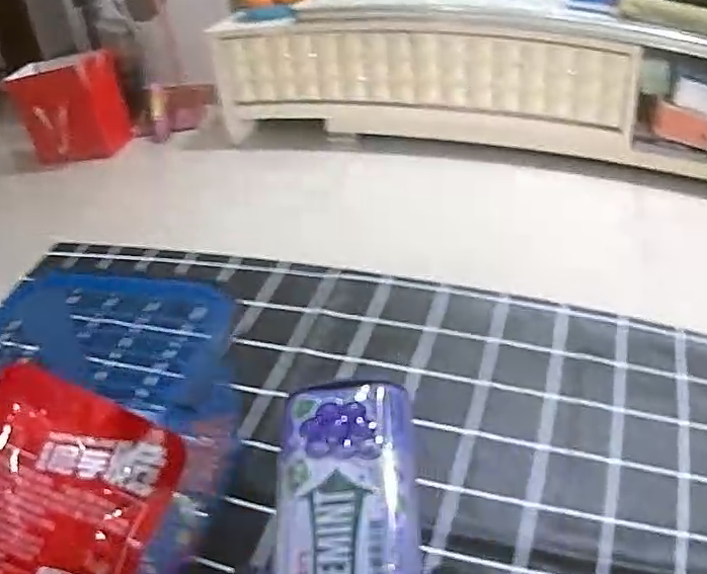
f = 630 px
(1) Give the pixel coordinates of the red pouch.
Solution: <54, 531>
(2) 7 centimeters: is point <364, 510> farther than that from the camera? (Y/N)
Solution: Y
(3) i need the depth for point <462, 253>
Solution: about 132.6 centimeters
(4) Depth to the purple gum pack, please.
Solution: about 10.3 centimeters
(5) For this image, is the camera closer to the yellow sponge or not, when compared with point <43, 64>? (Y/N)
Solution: yellow sponge not visible
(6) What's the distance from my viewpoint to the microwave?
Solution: not visible
